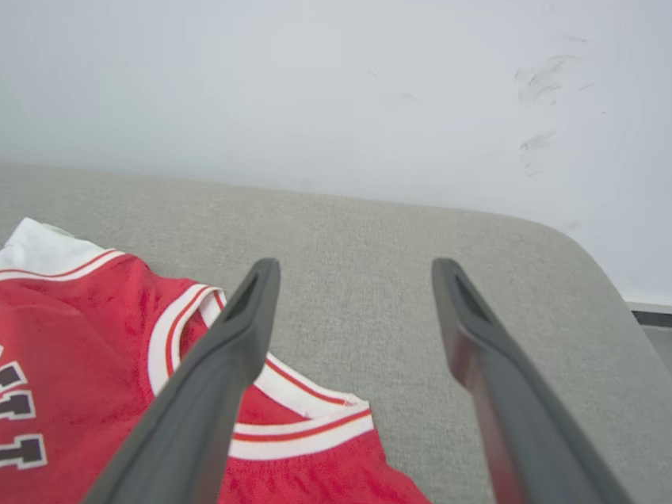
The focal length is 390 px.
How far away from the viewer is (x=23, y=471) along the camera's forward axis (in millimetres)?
155

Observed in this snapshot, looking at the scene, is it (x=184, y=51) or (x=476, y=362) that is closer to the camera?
(x=476, y=362)

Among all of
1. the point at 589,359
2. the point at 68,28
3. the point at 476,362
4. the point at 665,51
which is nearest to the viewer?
the point at 476,362

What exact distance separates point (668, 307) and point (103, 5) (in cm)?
109.9

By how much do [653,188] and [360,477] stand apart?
667 millimetres

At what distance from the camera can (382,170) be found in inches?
24.58

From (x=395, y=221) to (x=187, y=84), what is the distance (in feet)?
1.274

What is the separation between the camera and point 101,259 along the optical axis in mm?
298

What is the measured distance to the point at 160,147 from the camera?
2.102 feet

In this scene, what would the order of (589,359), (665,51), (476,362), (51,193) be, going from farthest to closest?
(665,51) > (51,193) > (589,359) > (476,362)

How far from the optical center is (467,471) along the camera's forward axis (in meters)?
0.222

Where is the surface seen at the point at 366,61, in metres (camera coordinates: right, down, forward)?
(0.042, -0.263, 0.526)

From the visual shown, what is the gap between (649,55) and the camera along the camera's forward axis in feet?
1.569

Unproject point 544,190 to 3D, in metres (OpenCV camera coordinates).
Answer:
(0.340, -0.101, 0.615)

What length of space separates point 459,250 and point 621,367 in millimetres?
165

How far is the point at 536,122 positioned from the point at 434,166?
159 millimetres

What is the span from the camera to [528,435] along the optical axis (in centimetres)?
6.2

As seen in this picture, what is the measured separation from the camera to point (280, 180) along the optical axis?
2.150ft

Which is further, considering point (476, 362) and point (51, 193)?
point (51, 193)

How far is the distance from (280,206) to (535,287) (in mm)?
270

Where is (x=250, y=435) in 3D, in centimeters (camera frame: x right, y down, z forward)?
(-4.7, 10.2, 21.7)

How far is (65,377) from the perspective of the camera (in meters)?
0.193

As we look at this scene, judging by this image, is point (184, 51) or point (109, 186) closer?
point (109, 186)
